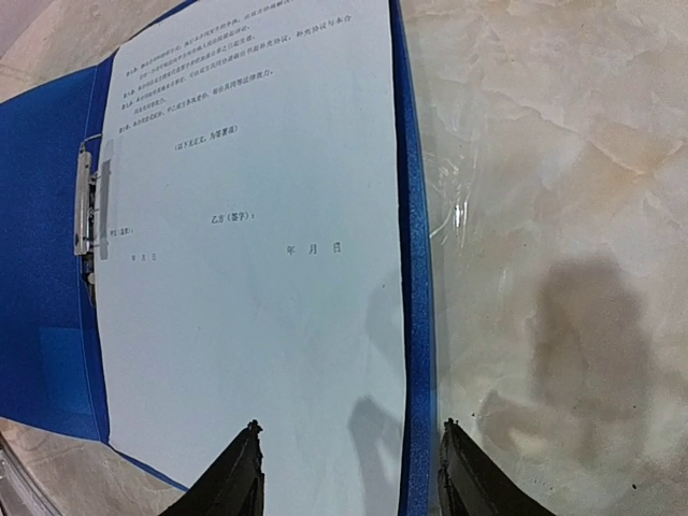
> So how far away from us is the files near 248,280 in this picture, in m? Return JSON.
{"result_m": 0.167}
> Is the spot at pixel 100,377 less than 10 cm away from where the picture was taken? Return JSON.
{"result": false}
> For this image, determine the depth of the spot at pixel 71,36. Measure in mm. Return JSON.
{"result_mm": 276}
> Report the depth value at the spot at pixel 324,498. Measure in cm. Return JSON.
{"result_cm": 15.2}
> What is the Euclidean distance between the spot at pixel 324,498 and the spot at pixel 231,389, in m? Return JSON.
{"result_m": 0.071}
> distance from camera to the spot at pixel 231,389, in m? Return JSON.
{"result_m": 0.171}
